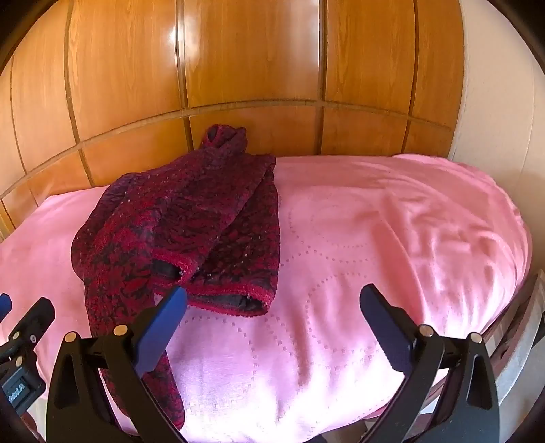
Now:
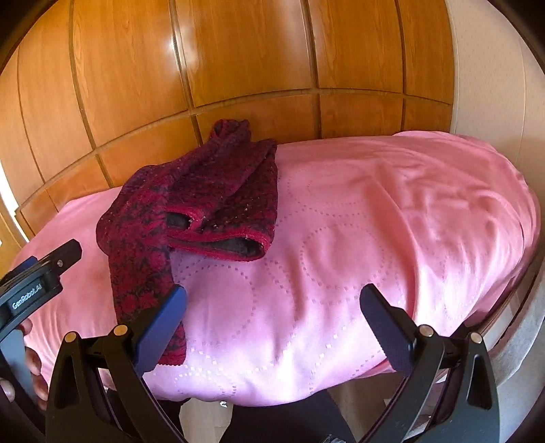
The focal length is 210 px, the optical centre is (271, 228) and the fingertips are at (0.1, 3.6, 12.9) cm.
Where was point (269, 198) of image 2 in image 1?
[272, 239]
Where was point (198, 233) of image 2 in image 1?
[189, 282]
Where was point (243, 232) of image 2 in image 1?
[244, 288]
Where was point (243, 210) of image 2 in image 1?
[242, 255]
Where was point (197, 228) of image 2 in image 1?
[188, 279]
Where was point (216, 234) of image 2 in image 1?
[211, 286]
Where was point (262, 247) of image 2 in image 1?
[264, 306]
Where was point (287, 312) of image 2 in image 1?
[291, 377]
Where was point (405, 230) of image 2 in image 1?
[414, 283]
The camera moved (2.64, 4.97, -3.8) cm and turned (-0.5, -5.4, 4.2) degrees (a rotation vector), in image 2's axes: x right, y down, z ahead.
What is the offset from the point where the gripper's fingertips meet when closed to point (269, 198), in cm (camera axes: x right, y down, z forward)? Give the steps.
Same point in image 1: (272, 239)
Lens distortion: small
Without the rotation = (272, 239) rotated by (0.5, 5.4, -4.2) degrees = (293, 236)
Parallax in y = 236 - 198 = 38 px
Pixels from centre = 236 - 228 = 8 px
Depth = (focal length * move down - pixels from centre * move ahead) / parallax = (210 * 4.97 - 8 * (-3.8)) / 38 = (1043.7 - (-30.4)) / 38 = 1074.1 / 38 = 28.3 cm
Right of the camera = (x - centre x) * depth / focal length = (269 - 271) * 28.3 / 210 = -0.3 cm
Down from the camera = (y - centre y) * depth / focal length = (198 - 228) * 28.3 / 210 = -4.0 cm
Offset = (right, down, depth) - fingertips = (-0.3, -4.0, 28.3) - (0.1, 3.6, 12.9) = (-0.4, -7.6, 15.4) cm
Between the fingers? no
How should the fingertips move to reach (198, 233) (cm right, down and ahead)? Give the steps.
Same point in image 1: (189, 282)
Lens distortion: too large to triangulate
Estimated depth ≈ 23.1 cm
Right of the camera ≈ -8.5 cm
Down from the camera ≈ 0.6 cm
Offset = (right, down, depth) - fingertips = (-8.5, 0.6, 23.1) - (0.1, 3.6, 12.9) = (-8.6, -3.0, 10.2) cm
Between the fingers? no
